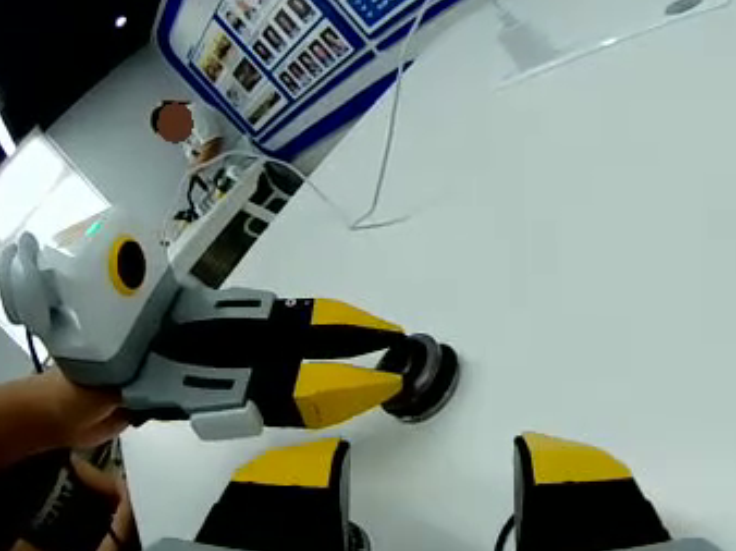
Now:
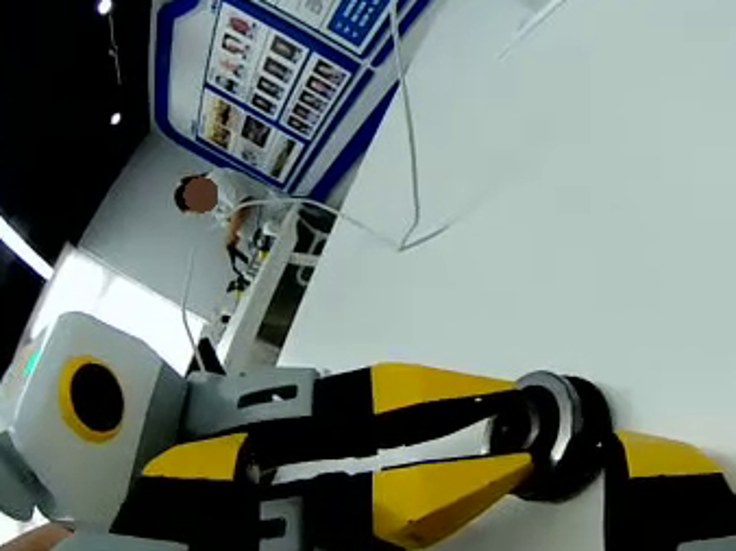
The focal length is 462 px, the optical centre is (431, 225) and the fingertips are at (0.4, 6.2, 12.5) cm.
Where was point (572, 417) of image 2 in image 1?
[433, 364]
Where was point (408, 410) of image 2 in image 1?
[332, 327]
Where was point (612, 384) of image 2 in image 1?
[468, 356]
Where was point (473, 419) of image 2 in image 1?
[373, 348]
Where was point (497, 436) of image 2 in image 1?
[384, 361]
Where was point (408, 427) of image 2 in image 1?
[331, 345]
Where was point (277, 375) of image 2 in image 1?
[245, 292]
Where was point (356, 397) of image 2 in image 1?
[300, 314]
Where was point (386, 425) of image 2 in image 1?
[316, 337]
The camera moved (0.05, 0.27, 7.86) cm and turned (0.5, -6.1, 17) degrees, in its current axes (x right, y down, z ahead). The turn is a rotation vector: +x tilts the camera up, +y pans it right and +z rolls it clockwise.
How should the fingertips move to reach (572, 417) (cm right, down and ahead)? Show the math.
Match in image 1: (433, 364)
Lens distortion: too large to triangulate
Estimated depth ≈ 11.9 cm
Right of the camera ≈ 4.0 cm
Down from the camera ≈ 5.5 cm
From the fingertips = (right, down, depth) − fingertips = (4.0, 5.5, 11.9) − (0.4, 6.2, 12.5) = (3.6, -0.7, -0.6) cm
Would the fingertips close on that exact spot? maybe
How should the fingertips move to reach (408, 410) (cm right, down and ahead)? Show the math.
Match in image 1: (332, 327)
Lens distortion: small
Without the rotation = (332, 327) rotated by (-0.5, 6.1, -17) degrees = (416, 347)
Disparity in y = 347 − 410 = -63 px
Pixels from centre = 347 − 225 = 122 px
Depth = (focal length × move down − pixels from centre × move ahead) / disparity = (462 × 0.27 − 122 × 7.86) / (-63) = (124.74 − 958.92) / (-63) = -834.18 / (-63) = 13.2 cm
Right of the camera ≈ -0.7 cm
Down from the camera ≈ 5.6 cm
From the fingertips = (right, down, depth) − fingertips = (-0.7, 5.6, 13.2) − (0.4, 6.2, 12.5) = (-1.1, -0.6, 0.7) cm
Would the fingertips close on that exact spot? maybe
